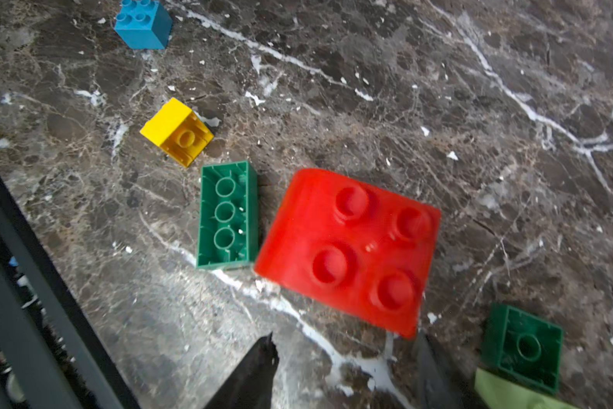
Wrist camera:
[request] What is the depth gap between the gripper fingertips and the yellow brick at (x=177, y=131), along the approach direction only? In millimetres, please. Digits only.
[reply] 114
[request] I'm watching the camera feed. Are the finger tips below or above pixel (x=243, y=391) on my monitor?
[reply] above
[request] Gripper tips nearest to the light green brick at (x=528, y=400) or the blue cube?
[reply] light green brick
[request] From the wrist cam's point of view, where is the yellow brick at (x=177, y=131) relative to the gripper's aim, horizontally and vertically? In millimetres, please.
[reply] left 115, then up 46
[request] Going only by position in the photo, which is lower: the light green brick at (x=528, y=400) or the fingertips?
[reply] the light green brick at (x=528, y=400)
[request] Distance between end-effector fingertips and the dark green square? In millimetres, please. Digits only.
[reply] 117
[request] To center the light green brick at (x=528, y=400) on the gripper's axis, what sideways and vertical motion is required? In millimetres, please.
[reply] right 98, then down 63
